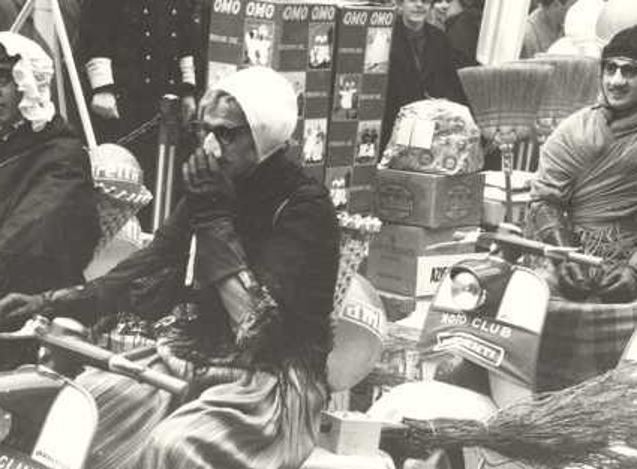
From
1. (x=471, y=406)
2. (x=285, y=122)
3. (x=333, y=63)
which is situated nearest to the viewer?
(x=285, y=122)

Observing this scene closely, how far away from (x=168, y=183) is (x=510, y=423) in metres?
3.36

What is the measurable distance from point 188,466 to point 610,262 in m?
2.34

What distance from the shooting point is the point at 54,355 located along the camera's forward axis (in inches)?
167

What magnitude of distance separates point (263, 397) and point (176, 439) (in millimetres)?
247

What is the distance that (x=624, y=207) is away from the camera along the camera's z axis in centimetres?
611

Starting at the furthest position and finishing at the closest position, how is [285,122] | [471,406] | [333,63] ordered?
1. [333,63]
2. [471,406]
3. [285,122]

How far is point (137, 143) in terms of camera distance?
8009 mm

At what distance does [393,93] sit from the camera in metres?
8.46

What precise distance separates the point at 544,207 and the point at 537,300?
504mm

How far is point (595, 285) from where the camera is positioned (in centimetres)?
599

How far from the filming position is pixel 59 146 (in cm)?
488

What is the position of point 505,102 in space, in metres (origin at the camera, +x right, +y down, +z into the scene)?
(0.84, -0.59, 8.07)

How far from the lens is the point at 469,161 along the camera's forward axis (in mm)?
7853

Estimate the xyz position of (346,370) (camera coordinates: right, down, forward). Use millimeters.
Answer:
(85, 409, 5363)

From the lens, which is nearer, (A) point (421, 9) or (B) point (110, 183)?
(B) point (110, 183)

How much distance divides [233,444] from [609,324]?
215cm

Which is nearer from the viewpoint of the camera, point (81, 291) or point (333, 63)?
point (81, 291)

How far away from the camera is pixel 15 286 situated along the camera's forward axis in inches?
186

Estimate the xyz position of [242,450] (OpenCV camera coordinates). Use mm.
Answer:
(-178, 502, 4157)

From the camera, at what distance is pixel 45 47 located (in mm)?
7131

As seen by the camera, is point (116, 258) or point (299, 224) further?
point (116, 258)

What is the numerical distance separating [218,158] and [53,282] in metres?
0.86
